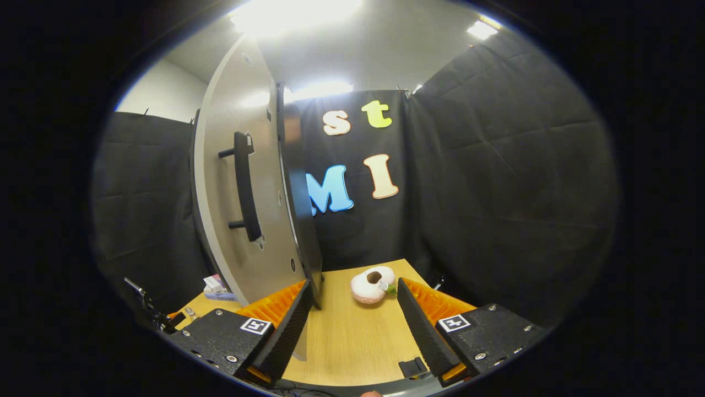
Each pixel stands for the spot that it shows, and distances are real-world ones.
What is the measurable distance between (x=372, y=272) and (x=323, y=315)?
0.881 ft

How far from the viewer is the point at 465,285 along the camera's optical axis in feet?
2.184

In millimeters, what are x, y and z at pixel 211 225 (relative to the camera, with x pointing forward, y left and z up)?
(134, 143, -26)

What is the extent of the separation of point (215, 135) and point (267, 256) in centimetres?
22.2

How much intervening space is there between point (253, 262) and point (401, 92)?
4.765 feet

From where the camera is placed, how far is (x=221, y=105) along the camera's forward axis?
142mm

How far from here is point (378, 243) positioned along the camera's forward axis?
0.981 meters

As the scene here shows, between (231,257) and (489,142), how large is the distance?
844 millimetres

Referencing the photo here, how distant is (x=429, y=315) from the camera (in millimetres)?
84

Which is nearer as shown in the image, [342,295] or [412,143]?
[342,295]

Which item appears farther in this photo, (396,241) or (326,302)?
(396,241)

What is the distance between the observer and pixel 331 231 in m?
0.982

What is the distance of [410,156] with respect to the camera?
100.5cm

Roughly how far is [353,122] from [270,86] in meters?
0.776

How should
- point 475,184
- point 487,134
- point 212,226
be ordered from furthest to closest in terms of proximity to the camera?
1. point 475,184
2. point 487,134
3. point 212,226

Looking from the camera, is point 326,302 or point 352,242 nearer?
point 326,302

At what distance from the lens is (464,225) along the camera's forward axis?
69.1cm

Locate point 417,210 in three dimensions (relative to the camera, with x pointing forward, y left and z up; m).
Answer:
(0.998, -0.385, -0.055)

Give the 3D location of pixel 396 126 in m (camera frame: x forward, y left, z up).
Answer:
(1.031, -0.286, 0.568)

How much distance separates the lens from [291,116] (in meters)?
0.537

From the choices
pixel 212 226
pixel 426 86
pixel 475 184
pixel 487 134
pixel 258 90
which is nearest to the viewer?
pixel 212 226

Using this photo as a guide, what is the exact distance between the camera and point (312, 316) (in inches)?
19.64

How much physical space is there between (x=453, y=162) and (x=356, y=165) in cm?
54.4
